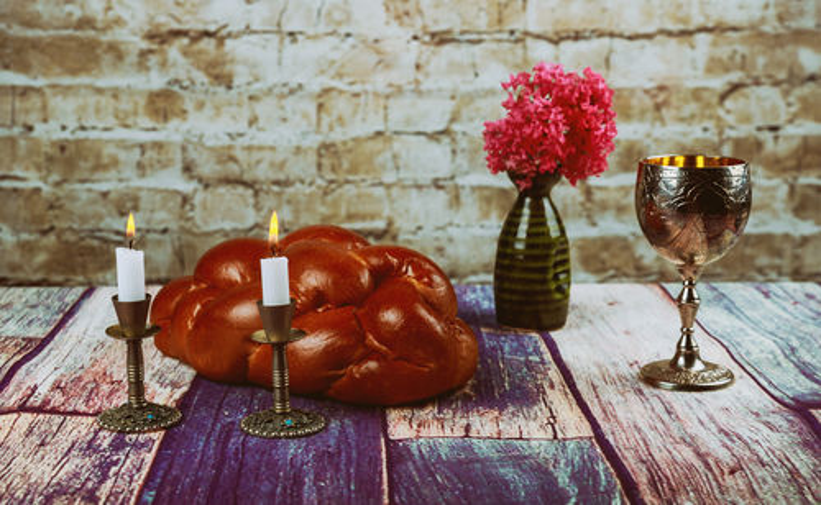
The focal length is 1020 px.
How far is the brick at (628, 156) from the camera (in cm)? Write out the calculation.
Opposite edges: (612, 154), (647, 154)
Physical size ≈ 7.6 cm
Apparent size = 647 − 612 = 35 px
Depth = focal length × physical size ÷ apparent size = 1020 × 7.6 ÷ 35 = 221.5 cm
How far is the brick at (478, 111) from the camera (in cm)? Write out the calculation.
Opposite edges: (452, 111), (505, 111)
Physical size ≈ 11.3 cm
Apparent size = 505 − 452 = 53 px
Depth = focal length × physical size ÷ apparent size = 1020 × 11.3 ÷ 53 = 217.5 cm
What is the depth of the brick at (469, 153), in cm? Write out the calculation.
Opposite edges: (476, 131), (476, 175)
Physical size ≈ 9.5 cm
Apparent size = 175 − 131 = 44 px
Depth = focal length × physical size ÷ apparent size = 1020 × 9.5 ÷ 44 = 220.2 cm
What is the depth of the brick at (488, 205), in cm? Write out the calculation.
Opposite edges: (459, 194), (517, 194)
Physical size ≈ 12.6 cm
Apparent size = 517 − 459 = 58 px
Depth = focal length × physical size ÷ apparent size = 1020 × 12.6 ÷ 58 = 221.6 cm
